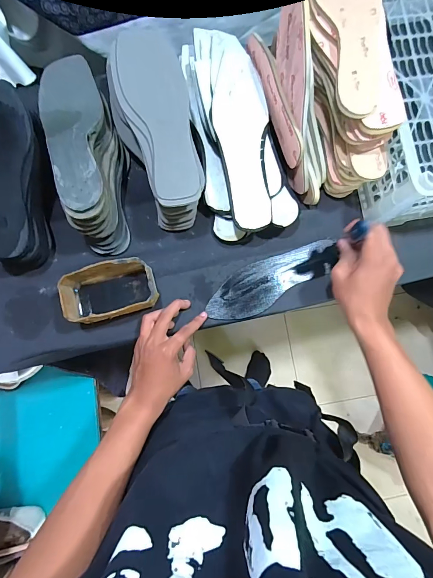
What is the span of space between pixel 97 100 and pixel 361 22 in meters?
0.36

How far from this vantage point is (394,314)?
1.37 meters

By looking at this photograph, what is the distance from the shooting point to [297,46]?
0.42 meters

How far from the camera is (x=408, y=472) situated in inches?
13.77

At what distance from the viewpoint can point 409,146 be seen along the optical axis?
0.43 m

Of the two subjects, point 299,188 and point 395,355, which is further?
point 299,188

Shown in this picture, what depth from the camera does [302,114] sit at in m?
0.45

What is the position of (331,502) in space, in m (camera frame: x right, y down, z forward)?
(0.099, 0.184, 0.283)

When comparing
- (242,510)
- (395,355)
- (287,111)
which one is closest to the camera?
(242,510)

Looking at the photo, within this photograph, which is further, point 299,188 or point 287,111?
point 299,188

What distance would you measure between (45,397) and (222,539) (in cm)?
63.5

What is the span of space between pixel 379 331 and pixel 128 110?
446 mm

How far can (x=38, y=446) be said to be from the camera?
737 millimetres

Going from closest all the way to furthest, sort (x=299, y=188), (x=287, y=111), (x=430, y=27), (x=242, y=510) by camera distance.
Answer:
1. (x=242, y=510)
2. (x=287, y=111)
3. (x=299, y=188)
4. (x=430, y=27)

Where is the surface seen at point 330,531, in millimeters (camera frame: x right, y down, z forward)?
(88, 188, 253)

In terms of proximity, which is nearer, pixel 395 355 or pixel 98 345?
pixel 395 355

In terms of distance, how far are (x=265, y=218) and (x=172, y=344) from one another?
231 millimetres

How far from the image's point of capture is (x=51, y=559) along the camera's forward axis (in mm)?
323

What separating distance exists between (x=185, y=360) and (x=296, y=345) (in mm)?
932

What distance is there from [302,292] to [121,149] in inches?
14.98

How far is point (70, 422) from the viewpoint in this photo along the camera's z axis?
0.74 metres

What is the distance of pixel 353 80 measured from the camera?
40.1cm

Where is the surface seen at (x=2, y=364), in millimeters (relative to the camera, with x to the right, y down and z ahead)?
(-329, 116, 504)
